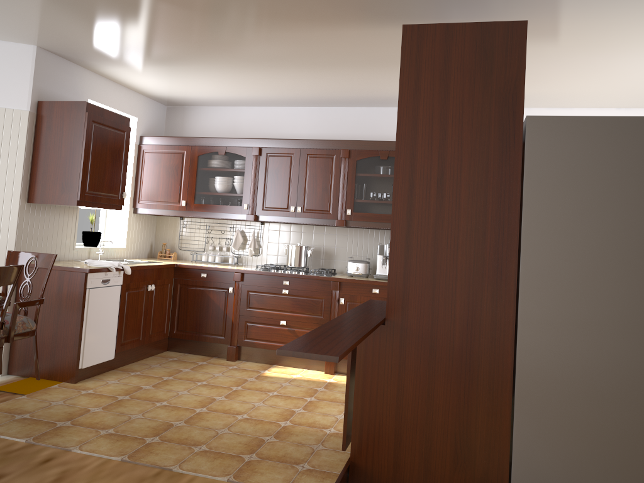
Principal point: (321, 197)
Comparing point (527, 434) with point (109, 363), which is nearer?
point (527, 434)

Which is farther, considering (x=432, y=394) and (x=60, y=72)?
(x=60, y=72)

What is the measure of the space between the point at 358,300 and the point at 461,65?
2628 mm

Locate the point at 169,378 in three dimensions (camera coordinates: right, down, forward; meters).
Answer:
(-1.16, 1.38, 4.22)

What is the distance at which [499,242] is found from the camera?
246cm

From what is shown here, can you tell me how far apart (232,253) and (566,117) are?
3.88 metres

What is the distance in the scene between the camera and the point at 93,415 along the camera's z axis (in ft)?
10.9

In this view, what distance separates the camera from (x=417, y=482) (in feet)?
8.09

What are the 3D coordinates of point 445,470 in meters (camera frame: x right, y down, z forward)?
(0.54, 1.20, 2.44)

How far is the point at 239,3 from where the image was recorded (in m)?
3.17

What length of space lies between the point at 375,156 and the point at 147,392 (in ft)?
8.60

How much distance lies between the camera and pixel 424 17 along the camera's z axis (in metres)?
3.20

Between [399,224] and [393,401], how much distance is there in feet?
2.63

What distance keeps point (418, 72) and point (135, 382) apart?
3033 mm

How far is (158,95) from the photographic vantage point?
5.53 metres

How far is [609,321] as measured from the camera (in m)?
2.33

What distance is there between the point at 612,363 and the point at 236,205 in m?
3.58

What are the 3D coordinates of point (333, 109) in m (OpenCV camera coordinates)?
(0.11, -0.87, 5.53)

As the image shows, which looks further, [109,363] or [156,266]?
[156,266]

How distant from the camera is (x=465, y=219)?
98.8 inches

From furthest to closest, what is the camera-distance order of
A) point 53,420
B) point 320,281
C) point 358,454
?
point 320,281, point 53,420, point 358,454

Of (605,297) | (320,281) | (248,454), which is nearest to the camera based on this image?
(605,297)

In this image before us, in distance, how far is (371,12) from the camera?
10.4ft
